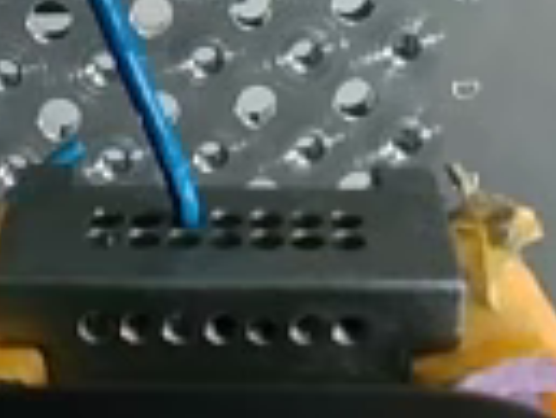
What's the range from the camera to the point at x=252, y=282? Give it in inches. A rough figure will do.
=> About 5 inches.
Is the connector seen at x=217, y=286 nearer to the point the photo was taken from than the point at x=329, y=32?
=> Yes.
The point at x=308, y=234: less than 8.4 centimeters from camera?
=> No.
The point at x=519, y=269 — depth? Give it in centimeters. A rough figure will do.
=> Looks like 13 centimeters.
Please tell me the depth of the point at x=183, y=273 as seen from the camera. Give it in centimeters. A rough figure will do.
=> Maybe 12 centimeters.
